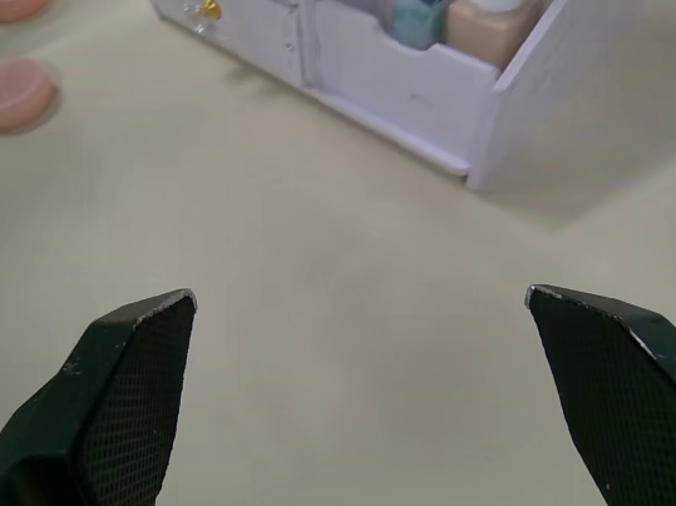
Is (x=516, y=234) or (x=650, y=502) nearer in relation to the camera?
(x=650, y=502)

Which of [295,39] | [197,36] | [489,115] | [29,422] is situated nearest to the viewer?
[29,422]

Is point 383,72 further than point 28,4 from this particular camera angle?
No

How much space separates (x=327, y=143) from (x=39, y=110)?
0.186 metres

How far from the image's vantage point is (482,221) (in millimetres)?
244

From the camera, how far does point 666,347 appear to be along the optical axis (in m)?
0.069

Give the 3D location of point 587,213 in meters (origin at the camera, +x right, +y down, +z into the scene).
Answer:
(0.123, -0.019, 0.247)

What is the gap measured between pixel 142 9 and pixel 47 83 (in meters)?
0.105

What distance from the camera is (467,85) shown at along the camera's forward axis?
21.2 centimetres

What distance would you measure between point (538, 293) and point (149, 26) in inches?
14.00

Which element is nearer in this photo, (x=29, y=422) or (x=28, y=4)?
(x=29, y=422)

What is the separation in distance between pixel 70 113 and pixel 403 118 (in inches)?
8.20

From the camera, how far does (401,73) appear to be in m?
0.232

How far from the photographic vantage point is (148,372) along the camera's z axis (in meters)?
0.073

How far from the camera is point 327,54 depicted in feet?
0.843

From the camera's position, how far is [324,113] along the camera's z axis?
0.290m

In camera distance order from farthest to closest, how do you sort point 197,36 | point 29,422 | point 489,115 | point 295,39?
point 197,36 → point 295,39 → point 489,115 → point 29,422

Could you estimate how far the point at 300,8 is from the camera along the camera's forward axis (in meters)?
0.245

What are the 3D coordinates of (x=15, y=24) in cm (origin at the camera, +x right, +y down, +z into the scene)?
(-24.4, -17.4, 36.3)

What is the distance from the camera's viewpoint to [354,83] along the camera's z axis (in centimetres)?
25.8

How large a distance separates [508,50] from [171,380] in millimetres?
205

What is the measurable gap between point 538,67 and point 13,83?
307mm

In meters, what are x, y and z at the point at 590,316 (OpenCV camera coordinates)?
(0.041, 0.010, 0.081)
